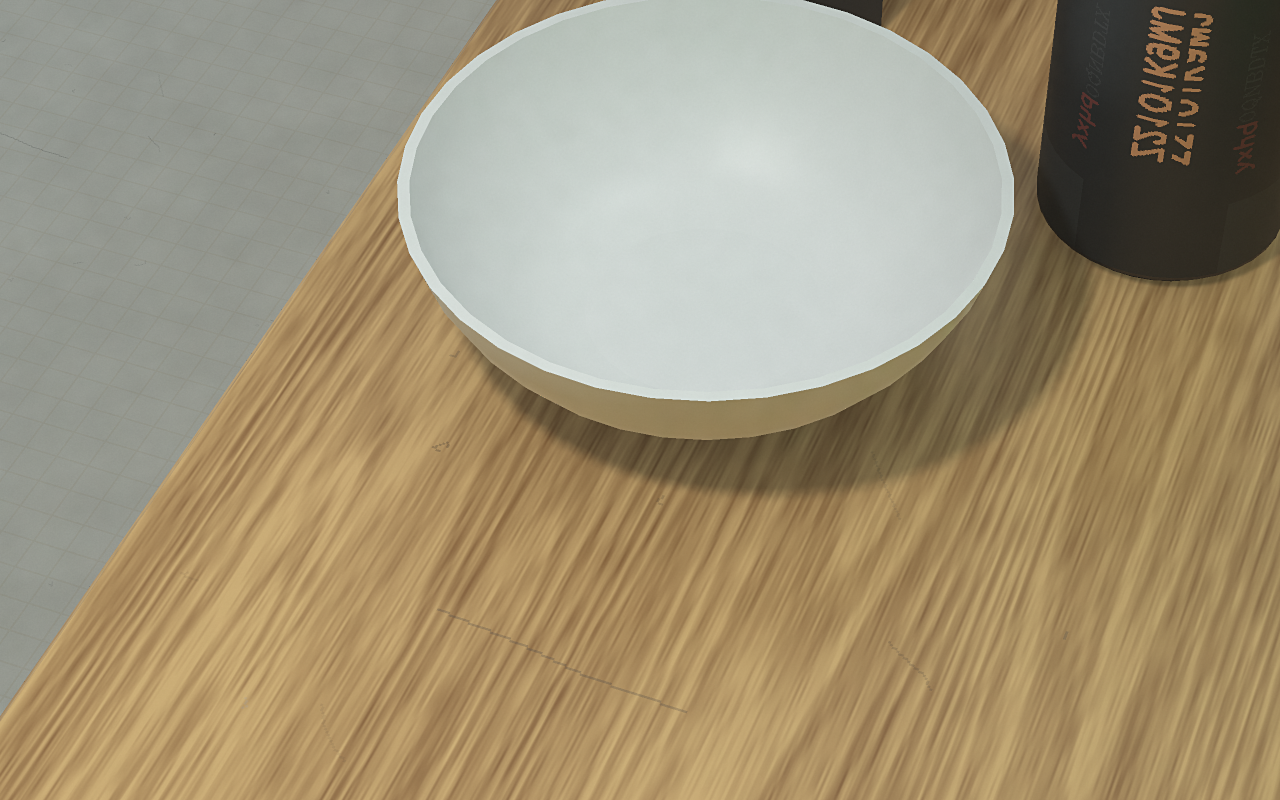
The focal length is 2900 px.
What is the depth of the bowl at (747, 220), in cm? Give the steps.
Actual span ~ 14.9 cm
Opposite edges: (399, 220), (1011, 220)
Span in pixels = 1011 - 399 = 612 px
Depth = focal length * actual span / span in pixels = 2900 * 14.9 / 612 = 70.6 cm
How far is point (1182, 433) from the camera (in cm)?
72.1
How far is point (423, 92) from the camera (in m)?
1.778
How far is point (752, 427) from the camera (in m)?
0.680
